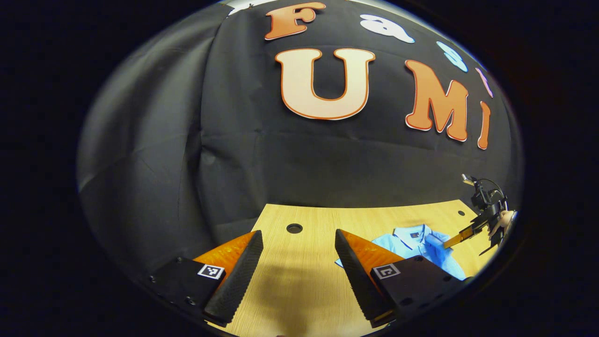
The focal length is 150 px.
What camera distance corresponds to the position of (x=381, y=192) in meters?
0.532

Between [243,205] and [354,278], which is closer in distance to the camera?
[354,278]

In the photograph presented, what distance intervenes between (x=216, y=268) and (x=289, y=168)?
0.495 metres

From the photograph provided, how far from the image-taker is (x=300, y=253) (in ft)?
1.189

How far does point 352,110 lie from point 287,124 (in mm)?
224

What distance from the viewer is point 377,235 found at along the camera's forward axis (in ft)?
1.341

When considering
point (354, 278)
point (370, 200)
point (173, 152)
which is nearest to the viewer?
point (354, 278)

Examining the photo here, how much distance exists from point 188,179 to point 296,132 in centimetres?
40.3

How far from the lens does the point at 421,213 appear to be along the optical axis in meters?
0.475

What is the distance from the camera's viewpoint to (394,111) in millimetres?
385

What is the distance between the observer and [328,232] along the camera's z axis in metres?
0.447

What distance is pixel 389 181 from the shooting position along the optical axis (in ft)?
1.657

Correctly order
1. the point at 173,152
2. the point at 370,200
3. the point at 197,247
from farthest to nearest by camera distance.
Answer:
the point at 370,200 > the point at 197,247 > the point at 173,152

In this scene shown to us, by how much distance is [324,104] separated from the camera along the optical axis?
0.434 meters

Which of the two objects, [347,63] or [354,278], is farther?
[347,63]

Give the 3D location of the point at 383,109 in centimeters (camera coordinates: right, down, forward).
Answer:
(27.1, -23.1, 39.3)

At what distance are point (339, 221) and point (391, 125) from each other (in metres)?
0.423

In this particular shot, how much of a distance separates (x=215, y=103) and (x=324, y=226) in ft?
1.997

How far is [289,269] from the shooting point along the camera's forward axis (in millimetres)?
307

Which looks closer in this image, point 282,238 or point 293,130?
point 282,238

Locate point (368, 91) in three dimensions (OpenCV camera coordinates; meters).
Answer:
(0.218, -0.295, 0.376)

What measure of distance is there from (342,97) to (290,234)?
52.6 cm

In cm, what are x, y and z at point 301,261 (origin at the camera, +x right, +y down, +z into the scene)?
(0.5, 27.0, 33.2)
